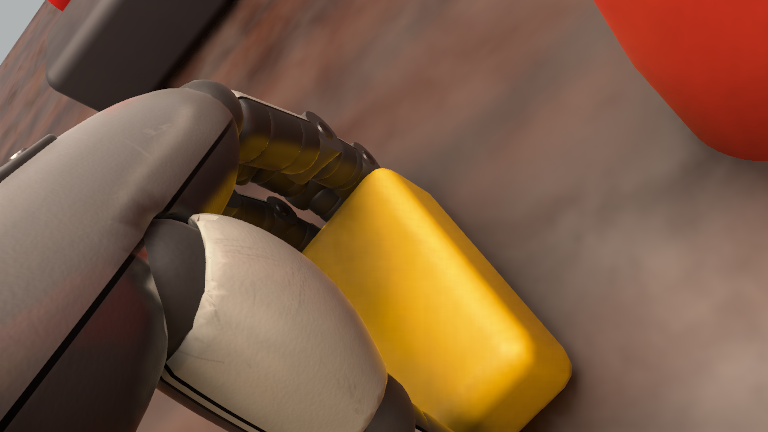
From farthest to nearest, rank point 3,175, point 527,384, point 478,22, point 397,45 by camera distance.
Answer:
point 397,45
point 478,22
point 527,384
point 3,175

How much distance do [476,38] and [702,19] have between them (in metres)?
0.107

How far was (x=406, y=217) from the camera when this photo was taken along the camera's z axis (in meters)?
0.145

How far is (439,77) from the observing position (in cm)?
19.3

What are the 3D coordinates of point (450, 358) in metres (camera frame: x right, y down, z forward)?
(0.013, 0.028, 0.122)

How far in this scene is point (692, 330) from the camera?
4.72 inches

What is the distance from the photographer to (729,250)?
121 millimetres

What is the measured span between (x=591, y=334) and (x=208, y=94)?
92 mm

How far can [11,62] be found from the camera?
59.7 centimetres

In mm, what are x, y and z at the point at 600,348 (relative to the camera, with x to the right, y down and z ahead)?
(46, 28, 130)

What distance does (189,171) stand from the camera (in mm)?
88

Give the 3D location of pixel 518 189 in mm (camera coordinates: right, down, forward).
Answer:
(35, -7, 158)

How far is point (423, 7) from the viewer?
211 mm

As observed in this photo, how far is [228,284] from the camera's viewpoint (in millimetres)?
75

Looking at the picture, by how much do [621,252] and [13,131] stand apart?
1.688 feet

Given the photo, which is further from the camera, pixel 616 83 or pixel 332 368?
pixel 616 83

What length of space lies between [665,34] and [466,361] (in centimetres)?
6.7

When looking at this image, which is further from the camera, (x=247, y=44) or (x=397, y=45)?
(x=247, y=44)

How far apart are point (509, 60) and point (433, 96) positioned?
0.027 m

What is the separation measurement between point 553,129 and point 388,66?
0.074 metres

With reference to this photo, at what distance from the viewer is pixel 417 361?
12.7 centimetres

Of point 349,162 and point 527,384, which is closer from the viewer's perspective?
point 527,384

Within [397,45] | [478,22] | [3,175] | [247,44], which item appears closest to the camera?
[3,175]
